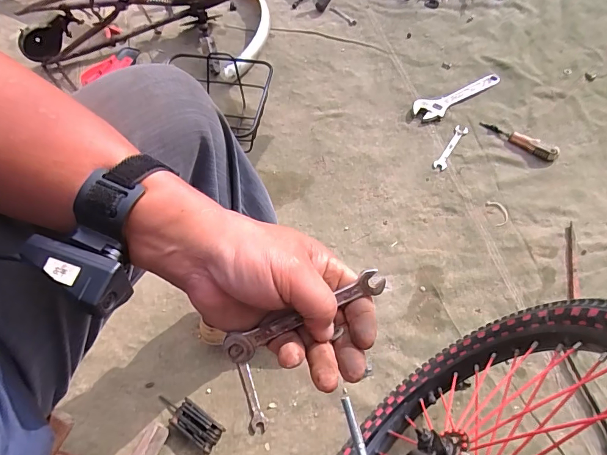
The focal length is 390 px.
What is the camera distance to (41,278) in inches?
12.16

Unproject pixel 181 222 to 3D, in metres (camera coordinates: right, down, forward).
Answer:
(-0.080, -0.003, 0.255)

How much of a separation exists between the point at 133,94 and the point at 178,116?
0.041 m

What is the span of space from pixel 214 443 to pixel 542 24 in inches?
50.23

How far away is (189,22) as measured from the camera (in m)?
1.129

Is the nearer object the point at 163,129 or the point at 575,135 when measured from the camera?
the point at 163,129

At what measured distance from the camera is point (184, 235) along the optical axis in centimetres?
25.4

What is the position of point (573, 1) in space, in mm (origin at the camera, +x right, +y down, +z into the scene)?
(774, -648, 1109)

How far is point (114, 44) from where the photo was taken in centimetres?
112.3

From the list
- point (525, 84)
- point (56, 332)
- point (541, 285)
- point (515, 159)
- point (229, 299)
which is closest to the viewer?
point (229, 299)

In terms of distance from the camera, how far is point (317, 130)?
95.1 centimetres

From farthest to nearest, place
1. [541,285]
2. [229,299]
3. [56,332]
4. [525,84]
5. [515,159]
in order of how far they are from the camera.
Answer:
[525,84], [515,159], [541,285], [56,332], [229,299]

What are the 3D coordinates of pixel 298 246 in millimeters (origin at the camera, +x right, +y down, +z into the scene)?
(-3, 12, 251)

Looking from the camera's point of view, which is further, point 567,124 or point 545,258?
point 567,124

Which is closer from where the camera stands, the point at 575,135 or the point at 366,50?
the point at 575,135

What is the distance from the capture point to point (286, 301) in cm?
24.0

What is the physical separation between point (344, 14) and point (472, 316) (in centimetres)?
89.2

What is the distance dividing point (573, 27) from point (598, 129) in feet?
1.193

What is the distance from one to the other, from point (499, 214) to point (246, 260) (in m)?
0.739

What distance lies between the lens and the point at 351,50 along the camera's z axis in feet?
3.500

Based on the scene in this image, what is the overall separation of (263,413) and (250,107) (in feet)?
2.376

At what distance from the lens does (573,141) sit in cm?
89.5

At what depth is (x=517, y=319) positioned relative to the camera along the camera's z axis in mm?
520
